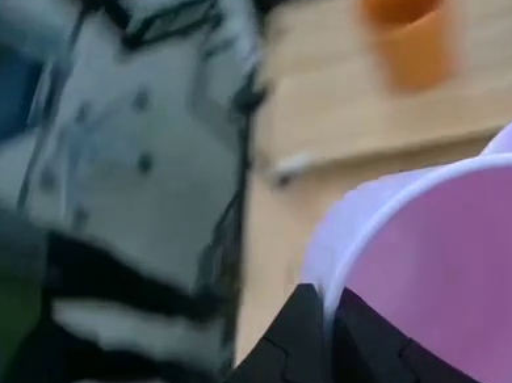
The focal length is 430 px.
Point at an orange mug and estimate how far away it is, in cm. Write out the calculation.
Location: (418, 51)
Edge pixels: (372, 41), (452, 41)
Span in the image = 452 - 372 = 80 px
Actual span ~ 7.5 cm
Depth = focal length * actual span / span in the image = 430 * 7.5 / 80 = 40.3 cm
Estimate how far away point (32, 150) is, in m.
2.226
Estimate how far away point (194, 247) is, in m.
1.561
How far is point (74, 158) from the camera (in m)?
1.838
